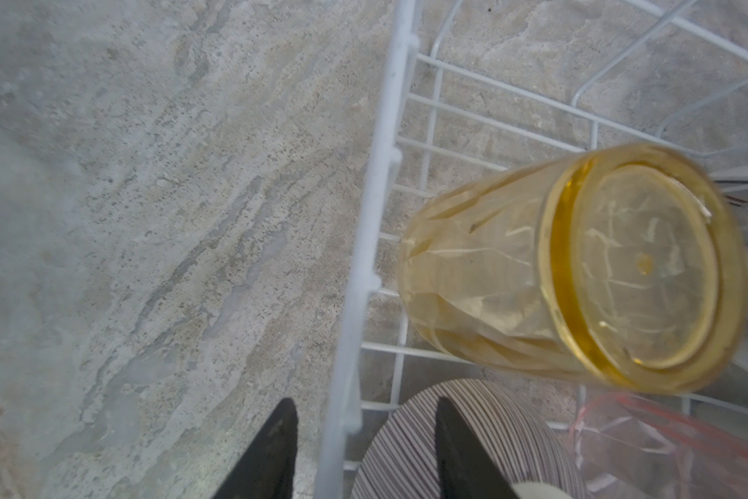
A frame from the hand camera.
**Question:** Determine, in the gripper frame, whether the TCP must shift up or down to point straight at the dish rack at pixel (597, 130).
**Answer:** The gripper should go up.

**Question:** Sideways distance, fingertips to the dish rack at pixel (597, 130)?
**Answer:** Approximately 17.6 cm right.

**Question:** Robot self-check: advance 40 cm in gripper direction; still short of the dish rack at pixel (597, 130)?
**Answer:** no

